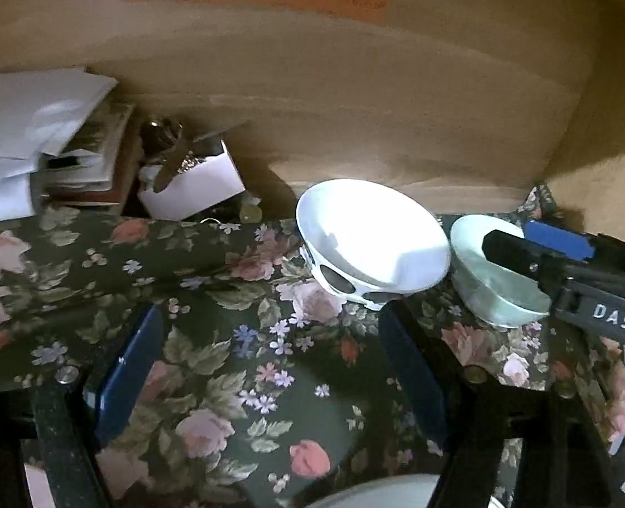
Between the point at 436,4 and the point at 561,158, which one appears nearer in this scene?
the point at 436,4

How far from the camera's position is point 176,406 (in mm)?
198

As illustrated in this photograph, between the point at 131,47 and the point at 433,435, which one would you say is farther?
the point at 131,47

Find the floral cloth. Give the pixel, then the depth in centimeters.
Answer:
(182,302), 25.1 centimeters

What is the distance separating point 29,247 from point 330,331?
8.62 inches

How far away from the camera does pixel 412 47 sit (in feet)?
0.813

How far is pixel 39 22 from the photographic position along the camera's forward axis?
14.9 centimetres

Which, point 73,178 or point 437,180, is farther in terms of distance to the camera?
point 437,180

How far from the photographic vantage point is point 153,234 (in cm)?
19.3

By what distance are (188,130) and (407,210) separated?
0.226m

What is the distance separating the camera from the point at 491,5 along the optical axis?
8.67 inches

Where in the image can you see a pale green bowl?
[489, 279]

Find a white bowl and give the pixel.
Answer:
(375, 240)

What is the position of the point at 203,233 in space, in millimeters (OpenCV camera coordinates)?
(-72, -13, 220)

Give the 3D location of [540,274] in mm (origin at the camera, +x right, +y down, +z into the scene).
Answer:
(116, 14, 145)

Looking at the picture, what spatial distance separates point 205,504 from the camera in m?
0.160

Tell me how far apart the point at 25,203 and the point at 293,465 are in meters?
0.214

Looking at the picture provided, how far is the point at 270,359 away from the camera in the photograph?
0.238 metres

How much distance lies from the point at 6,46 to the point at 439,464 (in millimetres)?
461

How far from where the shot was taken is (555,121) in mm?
339
